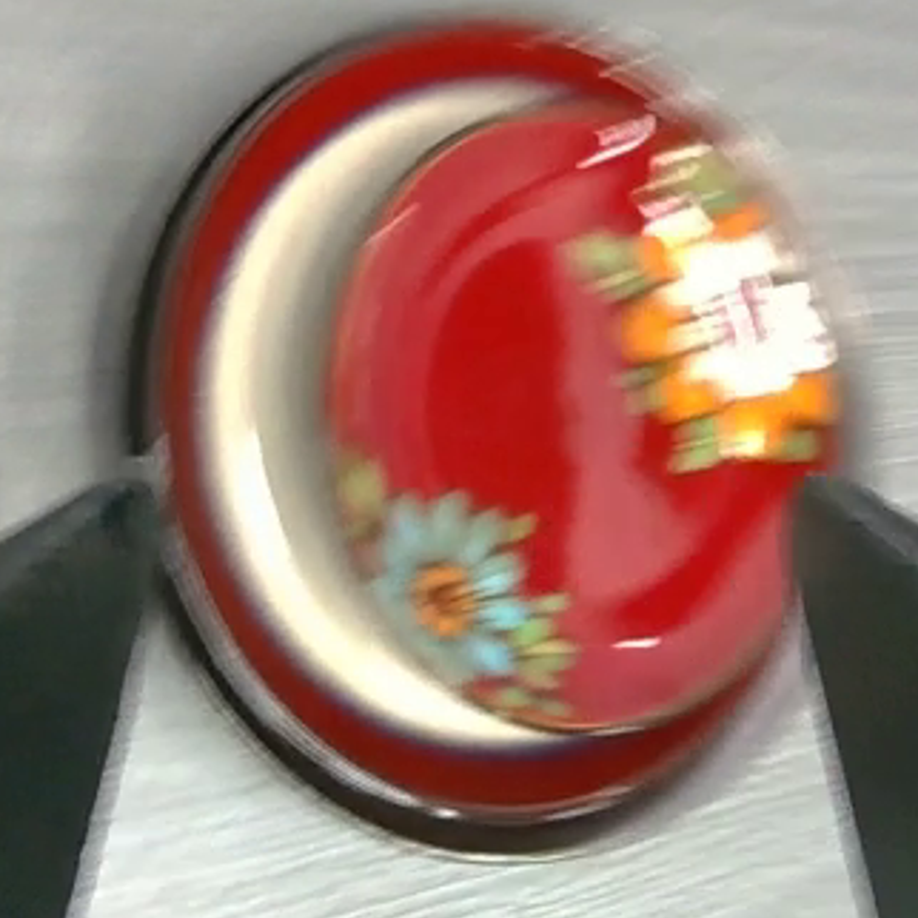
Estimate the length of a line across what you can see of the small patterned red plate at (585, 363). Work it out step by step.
True size ≈ 16.4 cm
Edge pixels: (496, 710), (656, 115)
Size in the image = sqrt((656 - 496)^2 + (710 - 115)^2) = 616 px
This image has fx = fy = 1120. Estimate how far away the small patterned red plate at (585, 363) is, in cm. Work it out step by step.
Depth = focal length * true size / size in the image = 1120 * 16.4 / 616 = 29.8 cm
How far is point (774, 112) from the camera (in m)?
0.385
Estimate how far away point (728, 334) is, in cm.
31.8
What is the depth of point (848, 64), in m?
0.404
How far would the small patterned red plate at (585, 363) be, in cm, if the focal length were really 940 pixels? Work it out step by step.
Depth = focal length * true size / size in the image = 940 * 16.4 / 616 = 25.0 cm
